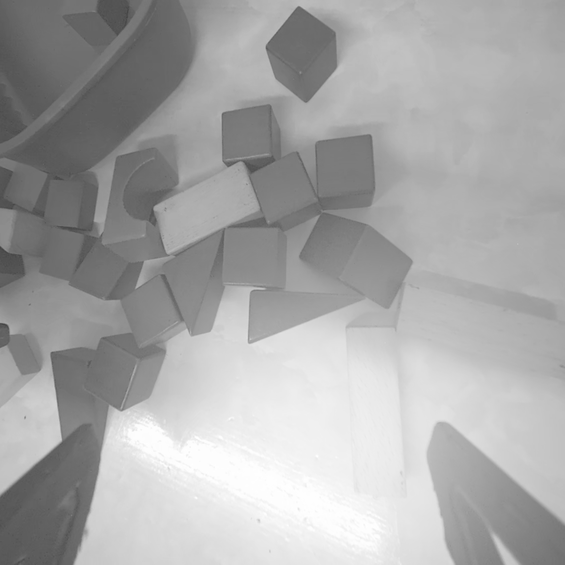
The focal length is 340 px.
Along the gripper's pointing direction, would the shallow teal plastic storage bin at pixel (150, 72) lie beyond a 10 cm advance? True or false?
True

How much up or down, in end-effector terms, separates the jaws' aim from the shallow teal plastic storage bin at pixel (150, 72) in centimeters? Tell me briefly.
8.6 cm up in the tool frame.

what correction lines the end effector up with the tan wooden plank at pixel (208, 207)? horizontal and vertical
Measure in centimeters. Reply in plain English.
Needs 3.0 cm left and 2.4 cm up to point at the tan wooden plank at pixel (208, 207).

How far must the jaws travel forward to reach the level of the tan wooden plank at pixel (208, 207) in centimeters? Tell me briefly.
Looks like 11.8 cm.

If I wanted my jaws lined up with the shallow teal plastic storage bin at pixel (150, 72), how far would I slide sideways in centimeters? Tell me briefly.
Looks like 6.8 cm left.

